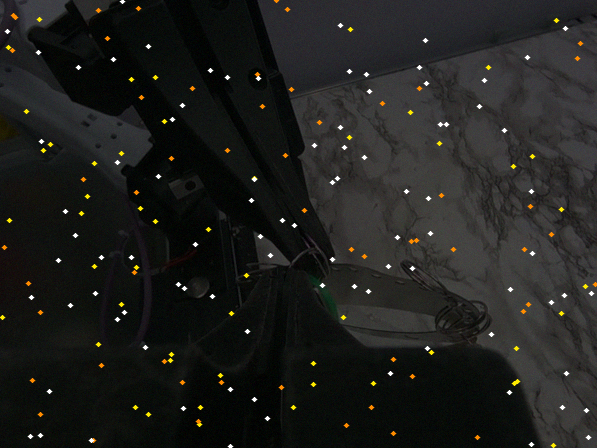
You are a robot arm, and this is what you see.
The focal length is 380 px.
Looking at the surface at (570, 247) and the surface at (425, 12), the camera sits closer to the surface at (570, 247).
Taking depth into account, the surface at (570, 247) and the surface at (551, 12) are 521 mm apart.
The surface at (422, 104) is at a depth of 605 mm.
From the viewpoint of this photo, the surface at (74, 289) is 508 mm away.
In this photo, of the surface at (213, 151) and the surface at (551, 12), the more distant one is the surface at (551, 12).
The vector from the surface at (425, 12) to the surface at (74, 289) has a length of 700 mm.
